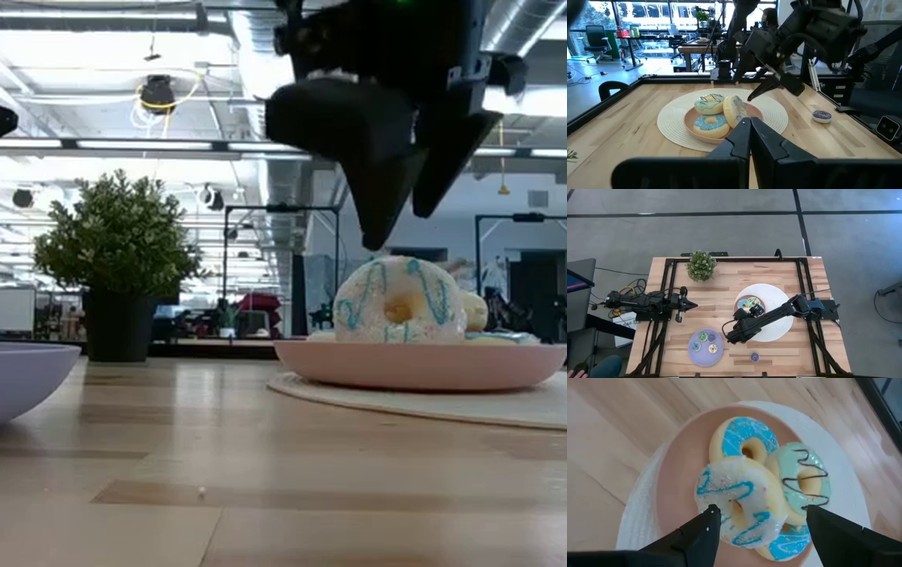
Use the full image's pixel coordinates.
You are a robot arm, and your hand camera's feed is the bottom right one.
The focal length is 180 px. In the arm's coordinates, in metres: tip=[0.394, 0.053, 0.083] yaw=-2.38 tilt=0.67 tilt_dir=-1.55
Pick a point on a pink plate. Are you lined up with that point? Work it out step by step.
Pink plate: at (673, 462)
Where the gripper would land if lowered straight down: (739, 509)
Error right in the image ≈ -0.044 m
Error up in the image ≈ 0.041 m
Image right, in the arm's axes = (cos(yaw), sin(yaw)) = (cos(-2.38), sin(-2.38)) = (-0.724, -0.690)
Image up, in the arm's axes = (-sin(yaw), cos(yaw)) = (0.690, -0.724)
Move = error right × image right + error up × image up = -0.044 × (-0.724, -0.690) + 0.041 × (0.690, -0.724) = (0.060, 0.001) m
Goal = tip + move = (0.394, 0.053) + (0.060, 0.001) = (0.454, 0.054) m
Length of the move = √(0.060² + 0.001²) = 0.060 m
Lined up (within 0.02 m)? 0.060 ≥ 0.02, so no
